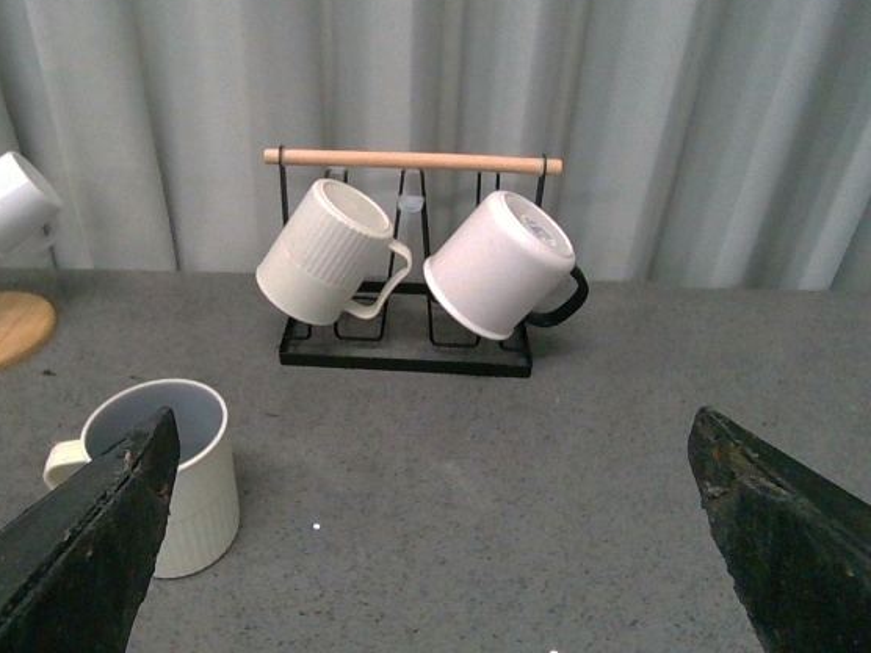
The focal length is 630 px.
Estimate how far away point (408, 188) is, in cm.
54.9
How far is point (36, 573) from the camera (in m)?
0.06
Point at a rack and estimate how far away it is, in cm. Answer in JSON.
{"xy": [412, 339], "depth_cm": 59.9}
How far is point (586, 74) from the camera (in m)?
0.63
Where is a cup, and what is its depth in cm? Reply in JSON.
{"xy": [329, 246], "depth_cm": 48.1}
